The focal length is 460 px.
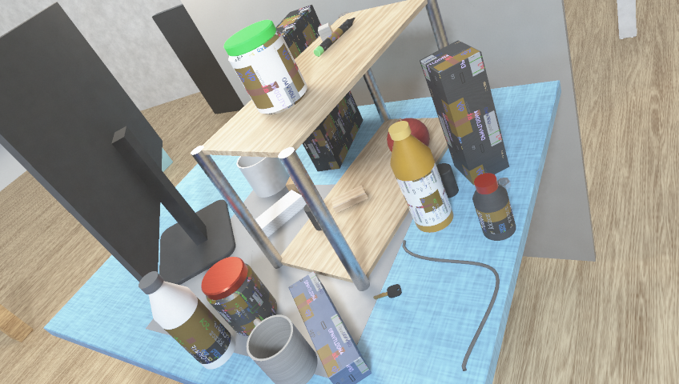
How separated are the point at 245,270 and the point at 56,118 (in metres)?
0.350

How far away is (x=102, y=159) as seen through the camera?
2.467 ft

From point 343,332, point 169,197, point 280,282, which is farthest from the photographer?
point 169,197

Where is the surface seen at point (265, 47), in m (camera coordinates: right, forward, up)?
(-0.098, 0.616, 0.191)

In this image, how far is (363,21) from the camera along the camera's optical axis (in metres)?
0.835

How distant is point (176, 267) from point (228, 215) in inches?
6.07

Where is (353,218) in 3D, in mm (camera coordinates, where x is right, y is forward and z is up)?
(25, 835, -47)

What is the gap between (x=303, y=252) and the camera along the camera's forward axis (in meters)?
0.818

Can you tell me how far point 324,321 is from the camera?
638 mm

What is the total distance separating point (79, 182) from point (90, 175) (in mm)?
45

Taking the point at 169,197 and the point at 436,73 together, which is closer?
the point at 436,73

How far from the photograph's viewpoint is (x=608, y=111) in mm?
1758

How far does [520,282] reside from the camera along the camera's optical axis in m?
1.353

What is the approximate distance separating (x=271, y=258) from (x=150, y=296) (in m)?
0.226

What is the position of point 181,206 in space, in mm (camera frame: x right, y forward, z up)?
(-314, 922, -29)

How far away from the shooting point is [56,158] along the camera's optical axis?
611mm

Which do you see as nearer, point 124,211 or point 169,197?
point 124,211

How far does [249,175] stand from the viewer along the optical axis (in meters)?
0.995

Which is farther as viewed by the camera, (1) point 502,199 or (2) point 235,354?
(2) point 235,354

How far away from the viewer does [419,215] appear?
2.377 ft

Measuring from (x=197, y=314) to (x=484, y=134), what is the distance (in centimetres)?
51.4

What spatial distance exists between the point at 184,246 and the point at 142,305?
14.5 cm

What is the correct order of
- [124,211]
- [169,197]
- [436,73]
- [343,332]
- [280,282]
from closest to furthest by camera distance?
[343,332]
[436,73]
[124,211]
[280,282]
[169,197]
